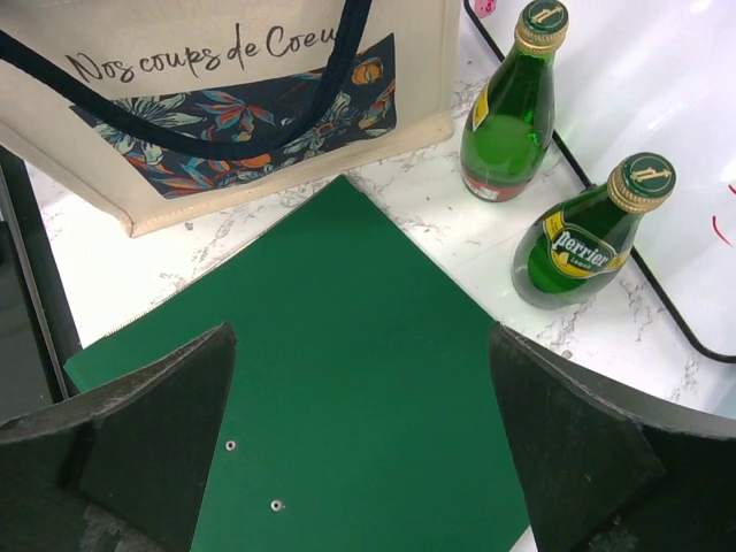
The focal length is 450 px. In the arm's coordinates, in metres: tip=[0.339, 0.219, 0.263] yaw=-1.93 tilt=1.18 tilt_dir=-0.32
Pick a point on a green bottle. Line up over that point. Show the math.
Green bottle: at (576, 246)
Where the gripper would land: (385, 388)
Error right in the image ≈ 0.123 m
Error up in the image ≈ 0.075 m
Image right, in the arm's axes = (cos(yaw), sin(yaw)) = (cos(-1.93), sin(-1.93)) = (-0.352, -0.936)
Image up, in the arm's axes = (-sin(yaw), cos(yaw)) = (0.936, -0.352)
Move = error right * image right + error up * image up = 0.123 * (-0.352, -0.936) + 0.075 * (0.936, -0.352) = (0.027, -0.142) m
New position = tip + move = (0.339, 0.219) + (0.027, -0.142) = (0.366, 0.077) m
Distance to move = sqrt(0.027^2 + (-0.142)^2) = 0.145 m
Lined up to begin with (within 0.02 m)? 0.145 >= 0.02, so no
